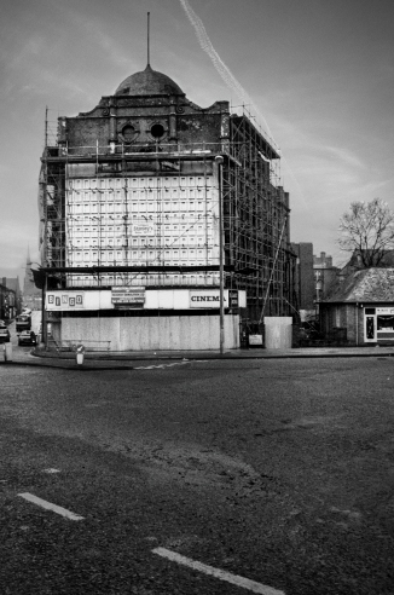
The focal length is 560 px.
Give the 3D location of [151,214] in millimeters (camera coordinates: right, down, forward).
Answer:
(-3116, -5692, 38152)

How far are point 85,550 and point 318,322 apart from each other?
4338 centimetres

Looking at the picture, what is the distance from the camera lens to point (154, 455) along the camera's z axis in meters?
8.79

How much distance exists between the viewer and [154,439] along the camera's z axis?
9.88 metres

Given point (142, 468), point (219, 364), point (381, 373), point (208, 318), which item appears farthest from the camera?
point (208, 318)

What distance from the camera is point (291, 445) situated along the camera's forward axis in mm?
9357

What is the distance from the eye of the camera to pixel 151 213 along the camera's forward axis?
38182 millimetres

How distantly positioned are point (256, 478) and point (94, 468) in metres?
2.32

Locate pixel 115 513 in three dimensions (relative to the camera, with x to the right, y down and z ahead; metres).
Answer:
(-0.91, 2.40, 6.20)

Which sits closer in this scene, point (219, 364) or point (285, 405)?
point (285, 405)

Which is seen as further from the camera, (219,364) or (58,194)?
(58,194)

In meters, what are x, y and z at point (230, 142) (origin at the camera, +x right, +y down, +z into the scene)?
(2.36, -11.07, 39.72)

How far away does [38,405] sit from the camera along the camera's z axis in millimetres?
13726

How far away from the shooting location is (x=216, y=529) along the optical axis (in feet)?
18.9

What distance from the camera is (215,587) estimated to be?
4.54 m

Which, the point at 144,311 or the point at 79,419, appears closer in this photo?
the point at 79,419

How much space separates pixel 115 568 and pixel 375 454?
521 cm

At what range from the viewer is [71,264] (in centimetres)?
3817

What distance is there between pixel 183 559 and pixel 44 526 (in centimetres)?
169

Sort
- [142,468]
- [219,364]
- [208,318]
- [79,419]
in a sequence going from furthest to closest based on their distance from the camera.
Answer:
[208,318] > [219,364] > [79,419] > [142,468]

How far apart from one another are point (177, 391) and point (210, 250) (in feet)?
75.2

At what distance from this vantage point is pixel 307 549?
526 cm

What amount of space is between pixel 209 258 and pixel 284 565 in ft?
109
